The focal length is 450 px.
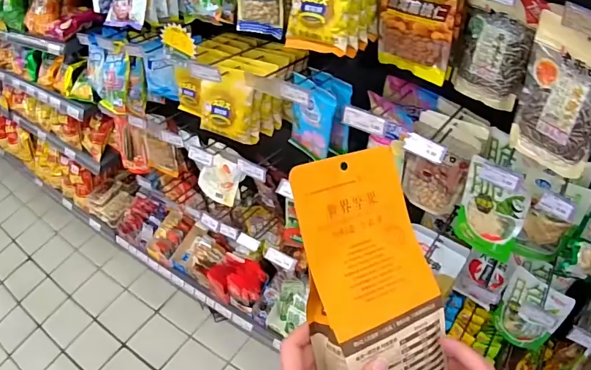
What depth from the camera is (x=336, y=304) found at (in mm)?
349

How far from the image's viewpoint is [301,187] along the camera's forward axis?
1.160ft

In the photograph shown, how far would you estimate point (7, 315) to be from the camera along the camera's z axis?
5.676 feet

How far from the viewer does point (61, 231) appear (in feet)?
7.123

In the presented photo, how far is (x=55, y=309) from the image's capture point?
1768 mm

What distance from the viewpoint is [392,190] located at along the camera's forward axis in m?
0.400

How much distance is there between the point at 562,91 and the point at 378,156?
1.603 feet

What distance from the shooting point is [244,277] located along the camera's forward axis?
5.190 feet

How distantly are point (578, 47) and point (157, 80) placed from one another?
1174 mm

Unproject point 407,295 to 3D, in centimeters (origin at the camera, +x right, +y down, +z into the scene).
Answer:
(9.5, 9.3, 36.8)

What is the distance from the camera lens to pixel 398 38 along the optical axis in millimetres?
905

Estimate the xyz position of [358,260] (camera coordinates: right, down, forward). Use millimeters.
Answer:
(53, 63, 375)

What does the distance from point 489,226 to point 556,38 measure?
0.450 meters

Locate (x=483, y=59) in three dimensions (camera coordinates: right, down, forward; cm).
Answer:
(37.5, -26.3, 84.0)

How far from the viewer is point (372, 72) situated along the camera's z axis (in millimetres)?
1097
